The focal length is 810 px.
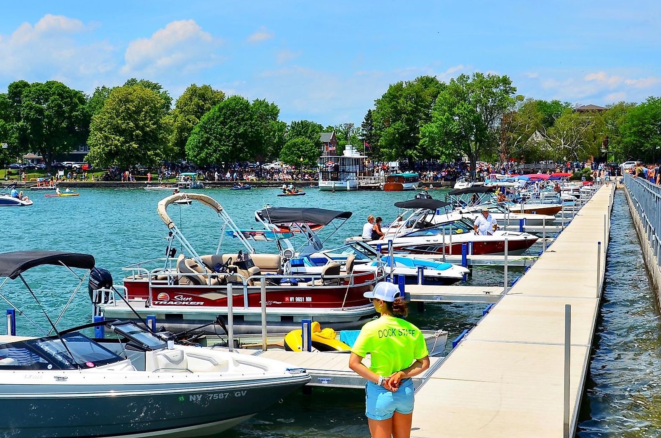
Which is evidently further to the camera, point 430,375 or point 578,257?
point 578,257

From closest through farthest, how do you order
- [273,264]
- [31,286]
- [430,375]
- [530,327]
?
[430,375] → [530,327] → [273,264] → [31,286]

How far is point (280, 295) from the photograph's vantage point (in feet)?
66.4

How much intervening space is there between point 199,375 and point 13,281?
25134mm

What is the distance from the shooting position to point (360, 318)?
20.6 m

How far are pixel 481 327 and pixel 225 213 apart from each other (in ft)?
28.2

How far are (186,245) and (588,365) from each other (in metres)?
11.2

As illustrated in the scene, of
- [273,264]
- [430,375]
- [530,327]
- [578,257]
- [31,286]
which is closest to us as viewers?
[430,375]

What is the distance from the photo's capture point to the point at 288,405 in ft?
47.0

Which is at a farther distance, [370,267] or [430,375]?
[370,267]

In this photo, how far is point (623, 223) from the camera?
5475 centimetres

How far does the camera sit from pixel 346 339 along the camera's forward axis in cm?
1696

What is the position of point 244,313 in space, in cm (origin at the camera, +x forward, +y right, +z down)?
(1980, -210, 232)

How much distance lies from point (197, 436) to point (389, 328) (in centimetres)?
697

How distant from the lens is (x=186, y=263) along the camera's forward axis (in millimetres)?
20979

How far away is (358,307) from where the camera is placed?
20512 mm

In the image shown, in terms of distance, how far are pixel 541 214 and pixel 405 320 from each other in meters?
43.2

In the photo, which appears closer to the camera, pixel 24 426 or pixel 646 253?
pixel 24 426

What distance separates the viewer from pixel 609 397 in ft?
44.7

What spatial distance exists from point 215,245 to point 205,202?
3048 centimetres

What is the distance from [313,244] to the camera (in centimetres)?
2427

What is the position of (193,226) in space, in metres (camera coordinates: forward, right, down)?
(67.82, -11.42, 0.61)

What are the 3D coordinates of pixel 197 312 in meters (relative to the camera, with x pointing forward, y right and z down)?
(20.46, -3.35, 2.36)
